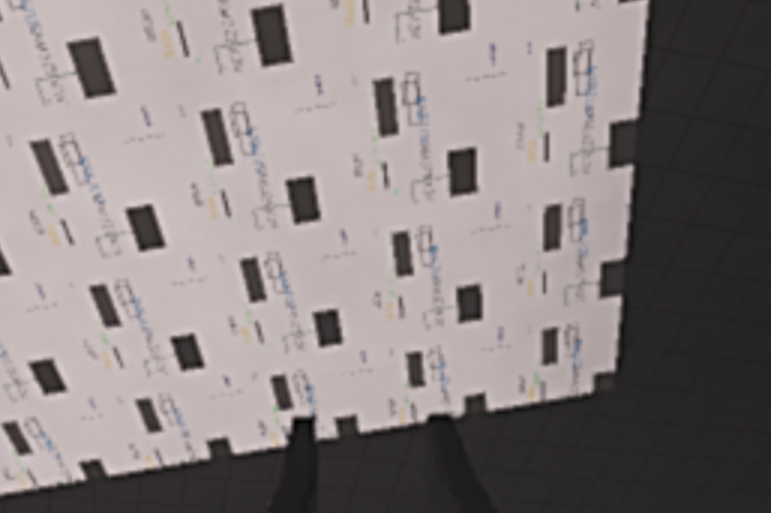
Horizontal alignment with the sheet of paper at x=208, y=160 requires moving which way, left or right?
left
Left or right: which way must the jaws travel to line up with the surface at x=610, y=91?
right
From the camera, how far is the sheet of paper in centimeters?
23.0
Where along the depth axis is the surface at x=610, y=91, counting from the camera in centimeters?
22.8
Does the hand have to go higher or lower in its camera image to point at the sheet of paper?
up
